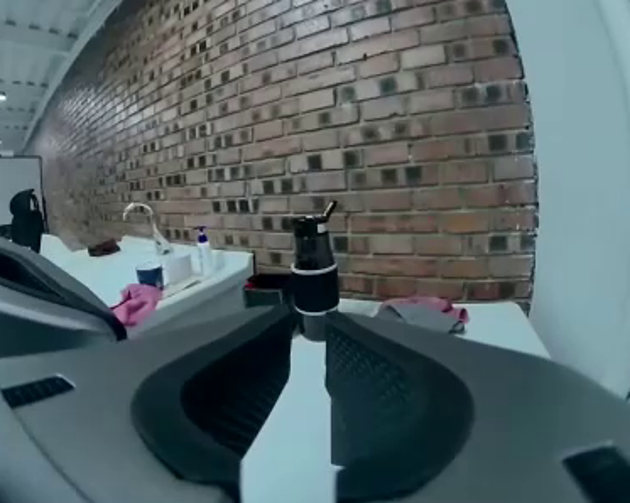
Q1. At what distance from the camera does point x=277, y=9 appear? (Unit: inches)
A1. 23.4 inches

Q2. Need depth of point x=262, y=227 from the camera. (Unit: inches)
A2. 33.8 inches

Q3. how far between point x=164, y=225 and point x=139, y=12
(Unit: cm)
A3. 130.3 centimetres

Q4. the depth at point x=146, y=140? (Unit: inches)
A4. 41.9 inches

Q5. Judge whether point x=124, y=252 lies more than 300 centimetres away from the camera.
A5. No

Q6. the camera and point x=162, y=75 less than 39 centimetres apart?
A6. No

